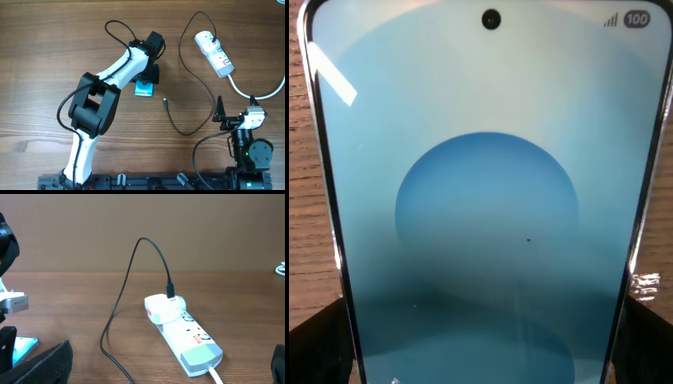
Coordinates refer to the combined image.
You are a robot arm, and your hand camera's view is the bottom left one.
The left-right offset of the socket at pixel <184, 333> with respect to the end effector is 19 millimeters right.
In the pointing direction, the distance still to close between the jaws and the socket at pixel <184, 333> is 212 millimeters.
